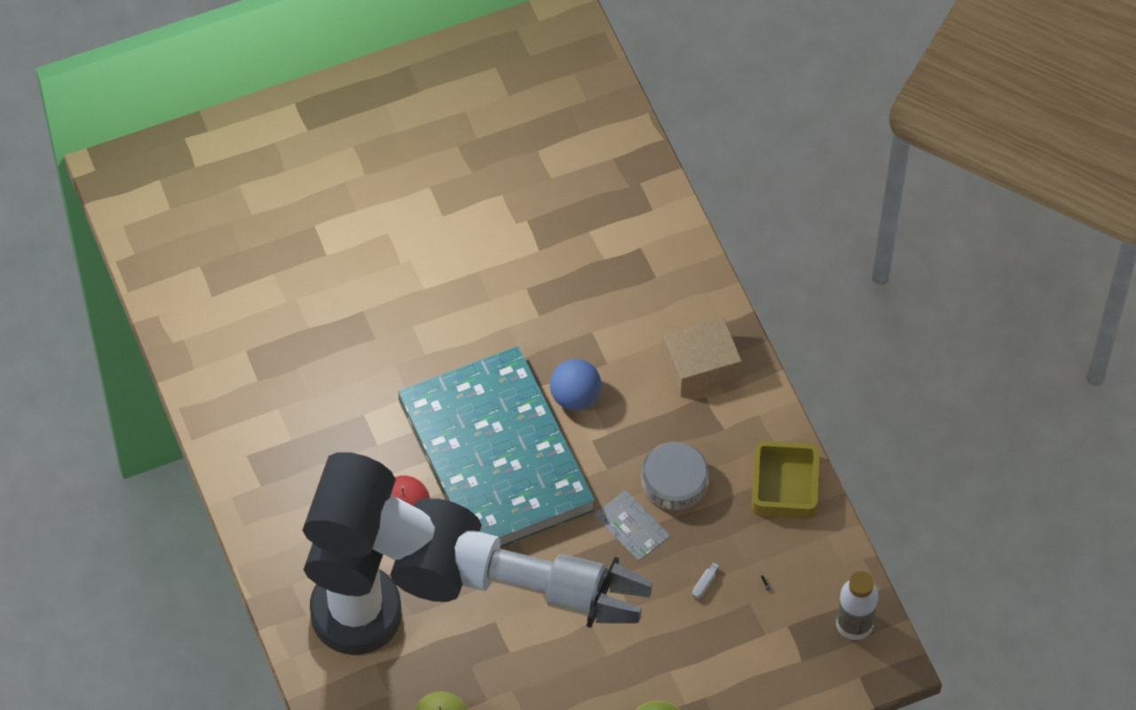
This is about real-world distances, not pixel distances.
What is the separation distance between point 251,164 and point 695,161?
127.3cm

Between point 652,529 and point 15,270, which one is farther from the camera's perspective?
point 15,270

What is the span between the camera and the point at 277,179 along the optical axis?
5.015 m

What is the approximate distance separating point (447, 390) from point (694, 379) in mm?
317

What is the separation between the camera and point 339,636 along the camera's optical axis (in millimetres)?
4646

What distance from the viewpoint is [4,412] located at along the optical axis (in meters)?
5.893

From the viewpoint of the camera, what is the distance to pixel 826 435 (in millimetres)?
5881

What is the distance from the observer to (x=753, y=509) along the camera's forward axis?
4.769m

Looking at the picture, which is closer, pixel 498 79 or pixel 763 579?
pixel 763 579

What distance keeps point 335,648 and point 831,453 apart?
140.7 cm

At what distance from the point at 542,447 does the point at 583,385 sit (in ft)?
0.312

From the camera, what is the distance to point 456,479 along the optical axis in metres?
4.761

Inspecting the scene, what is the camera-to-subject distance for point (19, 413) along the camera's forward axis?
231.99 inches

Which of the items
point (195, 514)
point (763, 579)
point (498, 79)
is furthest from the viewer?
point (195, 514)

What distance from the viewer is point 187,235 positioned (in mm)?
4971

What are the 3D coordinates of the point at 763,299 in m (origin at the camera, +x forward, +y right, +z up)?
(6.002, 0.313, 0.089)

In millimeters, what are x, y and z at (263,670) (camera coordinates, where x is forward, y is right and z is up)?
(5677, -461, -477)
